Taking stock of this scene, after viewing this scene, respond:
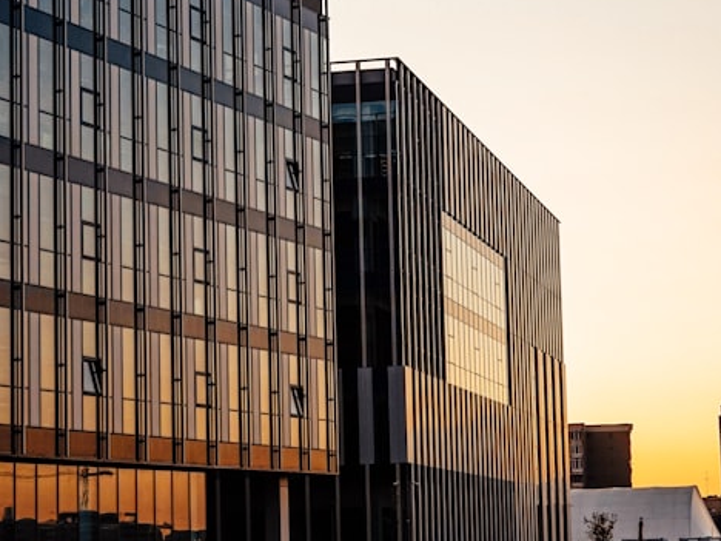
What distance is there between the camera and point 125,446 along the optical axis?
52770 mm

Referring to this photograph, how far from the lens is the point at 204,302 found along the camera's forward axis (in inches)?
2266

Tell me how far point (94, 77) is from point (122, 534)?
14189 millimetres

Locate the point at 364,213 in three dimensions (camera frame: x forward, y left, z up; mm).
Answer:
(75897, -178, 2532)

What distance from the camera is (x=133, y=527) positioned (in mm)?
54494

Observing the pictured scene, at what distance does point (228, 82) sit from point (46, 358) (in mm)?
14487

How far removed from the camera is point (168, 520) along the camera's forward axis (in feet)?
185

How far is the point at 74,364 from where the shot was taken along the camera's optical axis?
5062 centimetres

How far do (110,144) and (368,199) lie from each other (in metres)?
24.5

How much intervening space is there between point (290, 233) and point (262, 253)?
2197 mm

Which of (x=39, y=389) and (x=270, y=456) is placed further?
(x=270, y=456)

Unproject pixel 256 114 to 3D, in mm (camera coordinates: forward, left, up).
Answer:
(61586, 3719, 5586)

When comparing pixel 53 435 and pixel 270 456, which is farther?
pixel 270 456

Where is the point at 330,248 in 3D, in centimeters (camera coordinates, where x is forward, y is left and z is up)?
(6590, 115, 83)

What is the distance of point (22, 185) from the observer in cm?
4894

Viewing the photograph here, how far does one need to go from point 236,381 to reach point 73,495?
8914mm

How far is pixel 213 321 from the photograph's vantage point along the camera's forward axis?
57820mm

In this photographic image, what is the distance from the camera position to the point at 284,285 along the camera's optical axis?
62.6 metres

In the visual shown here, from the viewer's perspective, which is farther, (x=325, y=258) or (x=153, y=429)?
(x=325, y=258)

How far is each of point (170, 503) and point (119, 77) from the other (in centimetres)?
1396

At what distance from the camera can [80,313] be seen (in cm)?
5108
